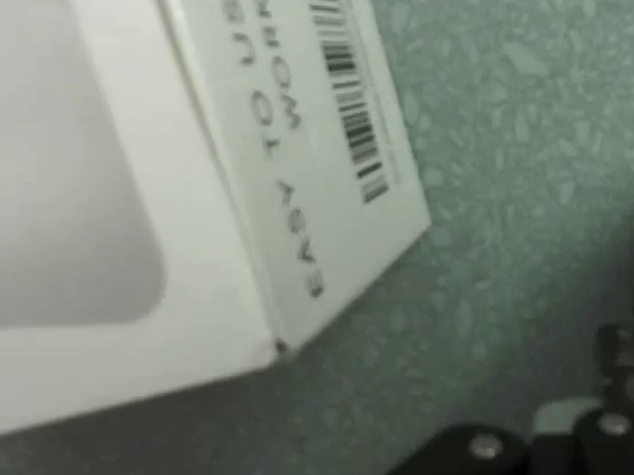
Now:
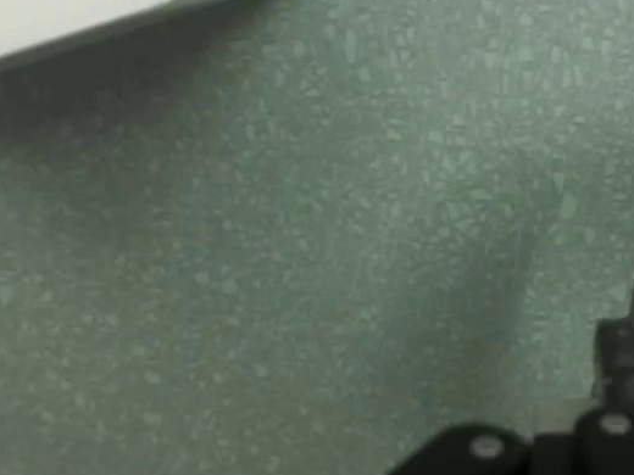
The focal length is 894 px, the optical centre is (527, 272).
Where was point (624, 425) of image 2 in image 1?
on the gripper
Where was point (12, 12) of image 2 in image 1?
[36, 375]
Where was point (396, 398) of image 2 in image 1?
out of view
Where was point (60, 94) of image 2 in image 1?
hidden
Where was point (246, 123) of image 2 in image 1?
[326, 406]
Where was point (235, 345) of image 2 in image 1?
out of view
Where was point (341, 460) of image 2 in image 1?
out of view
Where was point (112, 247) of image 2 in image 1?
out of view
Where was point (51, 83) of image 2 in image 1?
hidden
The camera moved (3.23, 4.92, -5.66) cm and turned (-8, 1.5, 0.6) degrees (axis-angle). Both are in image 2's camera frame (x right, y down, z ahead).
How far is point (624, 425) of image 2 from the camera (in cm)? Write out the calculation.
Match in image 1: it moves with the camera, so can't triangulate
Depth: about 12.8 cm
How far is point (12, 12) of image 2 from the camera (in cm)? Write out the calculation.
Match in image 1: (36, 375)
Lens distortion: small
With the camera's turn undone = (36, 375) rotated by (8, -1.5, -0.6) degrees = (9, 256)
Shift in y = 256 - 12 = 244 px
Pixels from centre = 256 - 272 = -16 px
Depth = (focal length * move down - pixels from centre * move ahead) / shift = (894 * 4.92 - (-16) * (-5.66)) / 244 = (4398.48 - 90.56) / 244 = 4307.92 / 244 = 17.7 cm
